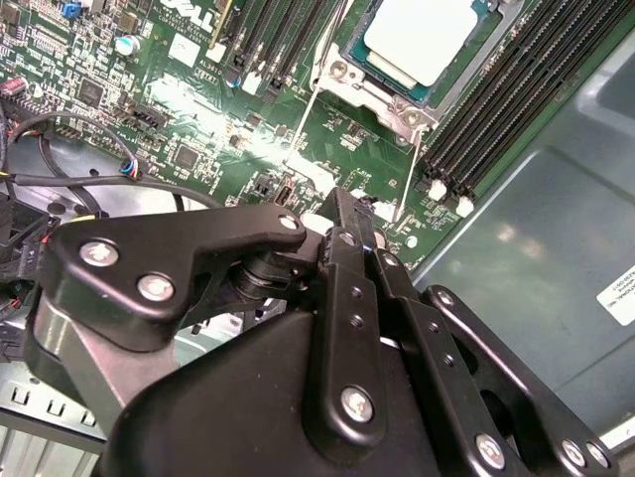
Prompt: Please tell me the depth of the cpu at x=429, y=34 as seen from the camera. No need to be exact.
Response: 7 inches.

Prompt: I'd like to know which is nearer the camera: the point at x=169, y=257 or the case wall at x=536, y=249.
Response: The point at x=169, y=257.

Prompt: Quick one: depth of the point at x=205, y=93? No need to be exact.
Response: 8 inches.

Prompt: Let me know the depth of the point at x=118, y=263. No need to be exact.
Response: 3 inches.

